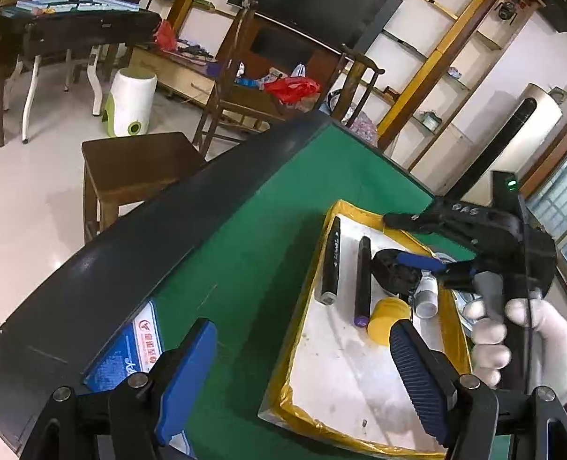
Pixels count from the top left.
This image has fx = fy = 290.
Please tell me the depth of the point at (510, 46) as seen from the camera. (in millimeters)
1310 mm.
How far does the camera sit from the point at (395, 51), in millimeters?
1813 mm.
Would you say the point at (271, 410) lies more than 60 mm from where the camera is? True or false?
True.
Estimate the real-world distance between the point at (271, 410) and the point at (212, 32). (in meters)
2.794 m.
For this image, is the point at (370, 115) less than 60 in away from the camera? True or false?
False.
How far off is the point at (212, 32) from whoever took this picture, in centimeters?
209.6 cm.
